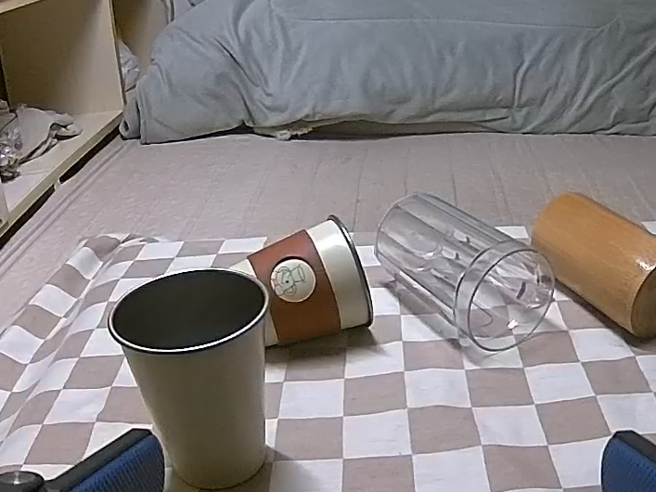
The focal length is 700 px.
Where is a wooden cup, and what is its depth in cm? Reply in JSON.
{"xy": [623, 270], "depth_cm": 47.1}
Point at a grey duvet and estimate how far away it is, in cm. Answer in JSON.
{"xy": [432, 23], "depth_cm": 116.7}
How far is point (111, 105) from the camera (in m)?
1.22
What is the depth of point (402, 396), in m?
0.44
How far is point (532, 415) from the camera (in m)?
0.42
